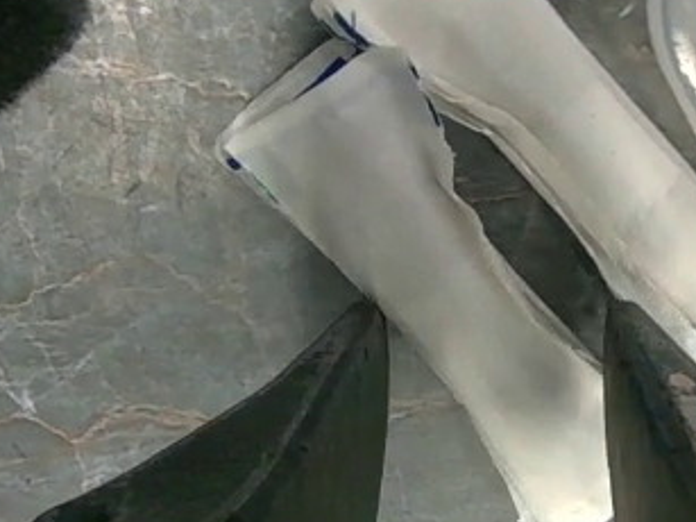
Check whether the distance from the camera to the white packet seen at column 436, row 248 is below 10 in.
yes
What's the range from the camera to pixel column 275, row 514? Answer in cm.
Roughly 7.8 cm from the viewpoint.
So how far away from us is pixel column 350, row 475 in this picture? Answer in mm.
109 mm.
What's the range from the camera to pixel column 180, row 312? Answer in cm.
15.4 cm, roughly.
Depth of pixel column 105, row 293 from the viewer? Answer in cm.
Maybe 15.4 cm.
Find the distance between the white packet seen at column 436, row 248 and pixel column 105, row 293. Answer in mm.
I'd say 50 mm.
